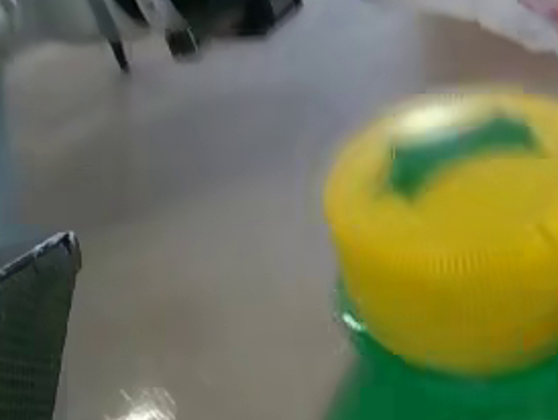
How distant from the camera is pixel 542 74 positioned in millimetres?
332

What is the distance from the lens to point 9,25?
0.372 meters

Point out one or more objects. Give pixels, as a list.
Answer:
- yellow cap [469,227]

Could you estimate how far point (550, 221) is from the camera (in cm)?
8.5

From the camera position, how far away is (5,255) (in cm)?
8.7

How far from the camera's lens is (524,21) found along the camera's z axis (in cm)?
33.1

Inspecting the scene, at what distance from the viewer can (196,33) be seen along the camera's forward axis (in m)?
0.344

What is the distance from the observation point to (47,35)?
1.243ft

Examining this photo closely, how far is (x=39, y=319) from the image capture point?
0.289 feet
